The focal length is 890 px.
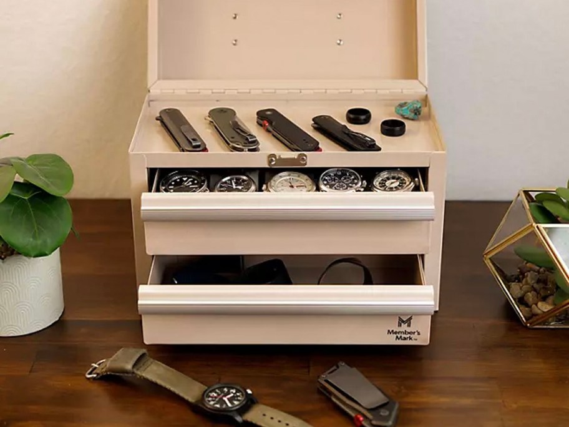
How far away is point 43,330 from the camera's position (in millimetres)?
989

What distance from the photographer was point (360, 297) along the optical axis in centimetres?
89

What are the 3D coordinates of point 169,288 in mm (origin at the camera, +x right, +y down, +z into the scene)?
(-116, 75, 893)

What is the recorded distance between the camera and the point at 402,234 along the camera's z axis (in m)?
0.94

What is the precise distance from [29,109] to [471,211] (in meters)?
0.64

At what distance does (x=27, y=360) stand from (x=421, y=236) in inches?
17.1

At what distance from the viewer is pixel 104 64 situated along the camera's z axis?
1.22 meters

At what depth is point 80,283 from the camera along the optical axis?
1.08 metres

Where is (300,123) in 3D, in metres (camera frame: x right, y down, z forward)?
(0.02, -0.11, 1.06)

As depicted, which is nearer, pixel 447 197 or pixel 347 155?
pixel 347 155

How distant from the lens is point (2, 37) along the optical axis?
47.6 inches

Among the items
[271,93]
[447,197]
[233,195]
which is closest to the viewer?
[233,195]

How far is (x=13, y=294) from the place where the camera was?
0.96 m

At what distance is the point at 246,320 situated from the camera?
2.99 ft

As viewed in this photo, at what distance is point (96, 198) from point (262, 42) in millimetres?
355

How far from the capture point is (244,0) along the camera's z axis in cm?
113

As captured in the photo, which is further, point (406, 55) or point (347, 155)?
point (406, 55)

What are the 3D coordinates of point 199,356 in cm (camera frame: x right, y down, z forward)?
(-9, 15, 94)

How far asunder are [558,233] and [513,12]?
38 centimetres

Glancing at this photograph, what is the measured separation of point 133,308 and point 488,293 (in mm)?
417

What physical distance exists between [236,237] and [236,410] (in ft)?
0.61

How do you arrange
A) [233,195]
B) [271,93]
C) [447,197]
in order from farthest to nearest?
[447,197] → [271,93] → [233,195]
